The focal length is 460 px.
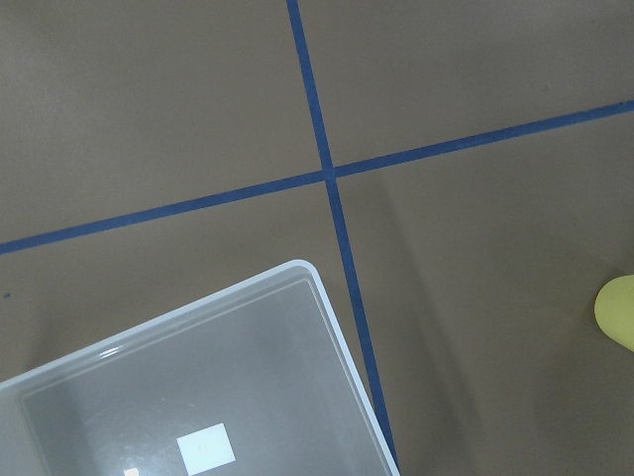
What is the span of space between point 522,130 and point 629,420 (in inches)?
10.61

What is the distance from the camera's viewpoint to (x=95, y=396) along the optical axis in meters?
0.42

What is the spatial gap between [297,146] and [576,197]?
251 mm

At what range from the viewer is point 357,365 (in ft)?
1.34

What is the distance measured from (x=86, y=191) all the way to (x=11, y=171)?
0.08m

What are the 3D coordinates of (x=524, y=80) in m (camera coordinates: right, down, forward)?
(0.184, -0.142, 0.410)

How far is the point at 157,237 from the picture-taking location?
0.42 meters

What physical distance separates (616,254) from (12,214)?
1.799ft

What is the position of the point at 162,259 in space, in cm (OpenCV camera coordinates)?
(-14.1, 1.7, 42.1)

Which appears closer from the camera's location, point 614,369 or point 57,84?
point 614,369

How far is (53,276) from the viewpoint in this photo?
42.5 cm

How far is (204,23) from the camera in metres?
0.42

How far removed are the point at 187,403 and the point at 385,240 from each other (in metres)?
0.23

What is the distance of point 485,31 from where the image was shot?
0.41 metres

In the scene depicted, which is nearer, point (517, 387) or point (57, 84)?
point (517, 387)

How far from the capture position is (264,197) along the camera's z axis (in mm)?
418

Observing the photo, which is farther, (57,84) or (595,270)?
(57,84)

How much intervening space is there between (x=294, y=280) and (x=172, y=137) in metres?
0.17

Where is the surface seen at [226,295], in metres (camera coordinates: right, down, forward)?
(-0.082, 0.049, 0.416)

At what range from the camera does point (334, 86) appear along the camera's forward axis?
16.46 inches

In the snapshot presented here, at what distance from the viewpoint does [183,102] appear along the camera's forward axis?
1.391ft
